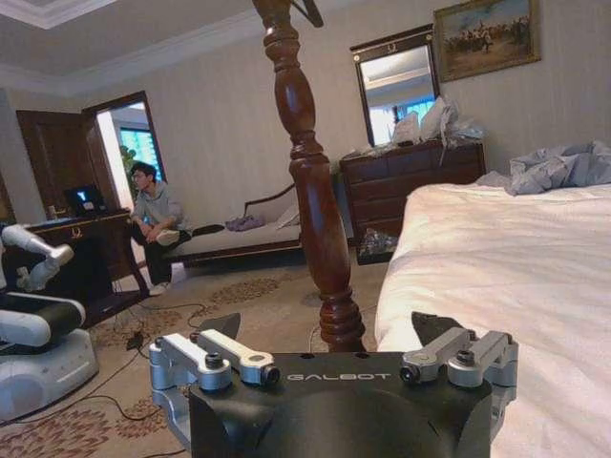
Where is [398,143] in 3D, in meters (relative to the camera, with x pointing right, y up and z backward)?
(0.764, 0.759, -3.175)

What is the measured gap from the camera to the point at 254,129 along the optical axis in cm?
380.9

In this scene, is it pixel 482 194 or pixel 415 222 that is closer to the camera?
pixel 415 222

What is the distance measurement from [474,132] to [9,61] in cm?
435.3

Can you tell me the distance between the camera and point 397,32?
328.3 cm

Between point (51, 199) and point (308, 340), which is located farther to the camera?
point (51, 199)

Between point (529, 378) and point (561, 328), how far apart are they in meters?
0.095

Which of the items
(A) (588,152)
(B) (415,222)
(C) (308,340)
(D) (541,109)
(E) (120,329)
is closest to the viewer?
(B) (415,222)

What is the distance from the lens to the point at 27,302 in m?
1.726

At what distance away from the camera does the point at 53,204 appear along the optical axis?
3.775 metres

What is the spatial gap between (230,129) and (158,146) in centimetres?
89.9

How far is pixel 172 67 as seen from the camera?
3.916 metres

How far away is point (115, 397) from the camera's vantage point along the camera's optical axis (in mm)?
1619

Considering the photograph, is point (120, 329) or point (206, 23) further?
point (206, 23)

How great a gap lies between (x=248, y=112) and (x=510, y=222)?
3.408m

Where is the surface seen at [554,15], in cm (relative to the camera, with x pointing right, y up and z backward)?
(194.9, 172.6, -296.5)

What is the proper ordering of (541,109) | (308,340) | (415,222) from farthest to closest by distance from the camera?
(541,109)
(308,340)
(415,222)

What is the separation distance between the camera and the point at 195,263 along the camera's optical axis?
4.101 metres

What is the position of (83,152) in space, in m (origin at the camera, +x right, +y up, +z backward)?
(-2.498, 0.905, -4.155)

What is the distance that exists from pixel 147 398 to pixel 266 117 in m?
2.873

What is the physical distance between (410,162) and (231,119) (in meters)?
1.899

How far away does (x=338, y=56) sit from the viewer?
3454 millimetres

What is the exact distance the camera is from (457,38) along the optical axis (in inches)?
124.69
